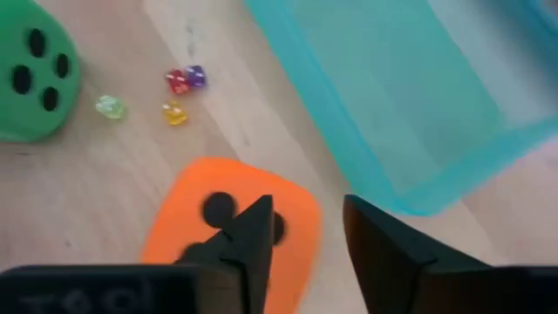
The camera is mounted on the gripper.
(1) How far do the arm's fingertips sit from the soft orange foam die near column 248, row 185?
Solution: 1.7 in in a straight line.
